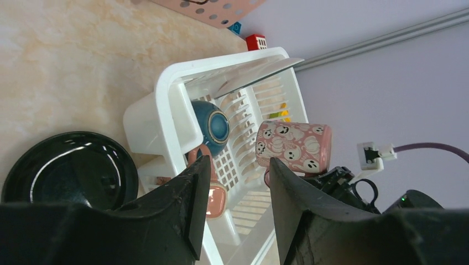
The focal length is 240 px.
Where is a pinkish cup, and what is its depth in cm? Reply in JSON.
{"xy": [295, 142], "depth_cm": 39.0}
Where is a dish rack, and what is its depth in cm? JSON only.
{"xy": [240, 233], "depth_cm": 42.7}
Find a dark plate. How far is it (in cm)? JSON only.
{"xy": [75, 168], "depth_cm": 30.6}
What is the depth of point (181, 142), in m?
0.33
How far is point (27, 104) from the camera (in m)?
0.28
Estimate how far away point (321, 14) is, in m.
0.65
